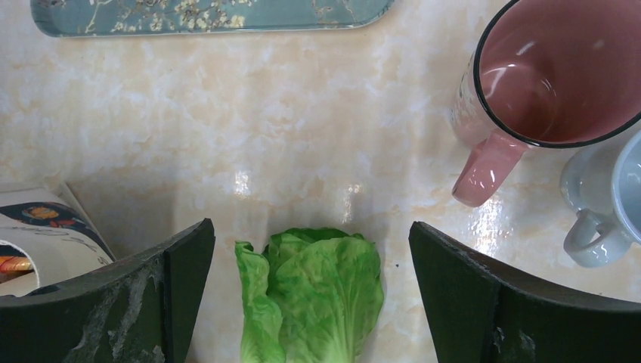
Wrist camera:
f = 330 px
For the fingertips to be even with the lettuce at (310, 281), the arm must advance 2.0 cm.
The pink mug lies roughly 23.9 cm from the fingertips.
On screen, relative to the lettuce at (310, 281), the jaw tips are higher.
